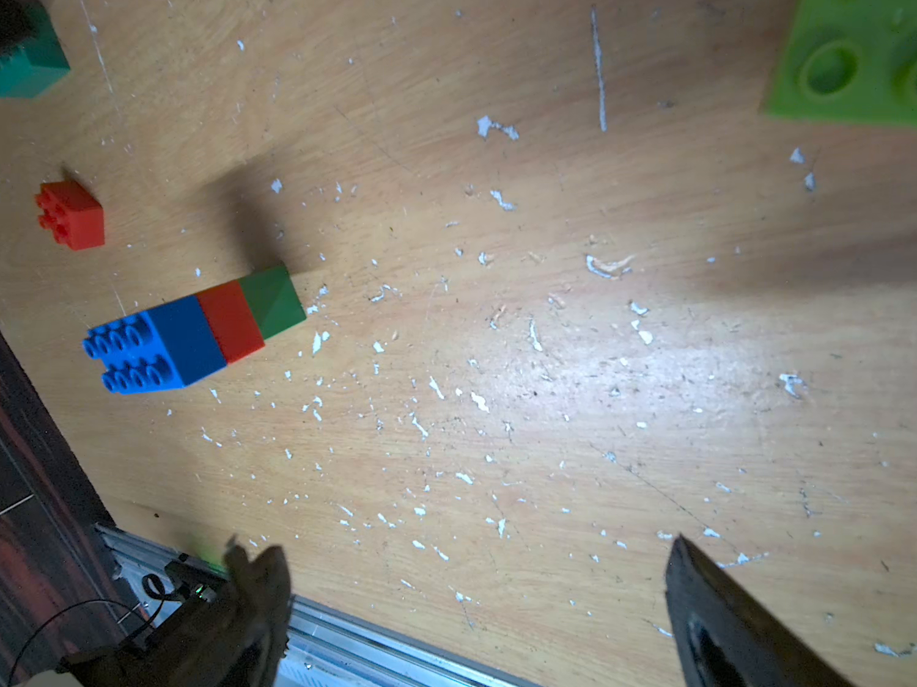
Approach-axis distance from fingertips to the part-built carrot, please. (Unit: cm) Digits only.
2.4

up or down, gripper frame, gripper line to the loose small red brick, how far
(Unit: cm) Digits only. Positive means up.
3.2

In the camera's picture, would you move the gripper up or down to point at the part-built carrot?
up

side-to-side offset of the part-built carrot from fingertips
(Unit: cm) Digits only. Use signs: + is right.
7.7

